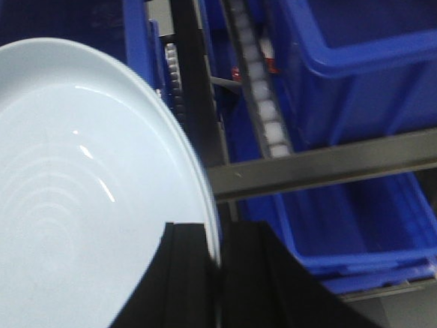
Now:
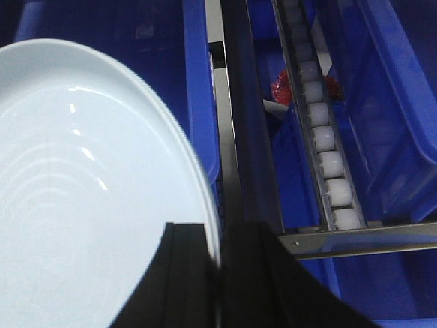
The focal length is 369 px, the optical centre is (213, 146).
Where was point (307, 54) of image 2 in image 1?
[245, 23]
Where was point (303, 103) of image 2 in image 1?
[243, 65]
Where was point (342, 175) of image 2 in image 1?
[277, 119]
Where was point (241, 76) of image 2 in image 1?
[187, 44]
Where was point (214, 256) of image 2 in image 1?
on the gripper
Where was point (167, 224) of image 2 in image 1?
on the gripper
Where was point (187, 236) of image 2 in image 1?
on the gripper
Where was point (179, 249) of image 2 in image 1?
on the gripper
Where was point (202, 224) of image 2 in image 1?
on the gripper
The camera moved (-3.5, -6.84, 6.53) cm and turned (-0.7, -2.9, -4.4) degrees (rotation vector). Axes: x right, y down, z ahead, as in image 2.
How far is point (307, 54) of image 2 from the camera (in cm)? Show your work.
In image 1: (245, 23)
Lens distortion: small
With the camera's turn undone = (245, 23) rotated by (0.7, 2.9, 4.4) degrees = (274, 21)
Parallax in x = 274 − 307 = -33 px
Pixels from centre = 274 − 213 = 61 px
Depth = (focal length × move right − pixels from centre × move ahead) / parallax = (369 × (-3.5) − 61 × 6.53) / (-33) = (-1291.5 − 398.33) / (-33) = -1689.83 / (-33) = 51.2 cm
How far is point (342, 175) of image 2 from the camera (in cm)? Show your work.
In image 1: (277, 119)
Lens distortion: small
With the camera's turn undone = (277, 119) rotated by (0.7, 2.9, 4.4) degrees = (299, 120)
Parallax in y = 120 − 175 = -55 px
Pixels from centre = 120 − 146 = -26 px
Depth = (focal length × move down − pixels from centre × move ahead) / parallax = (369 × (-6.84) − (-26) × 6.53) / (-55) = (-2523.96 − (-169.78)) / (-55) = -2354.18 / (-55) = 42.8 cm
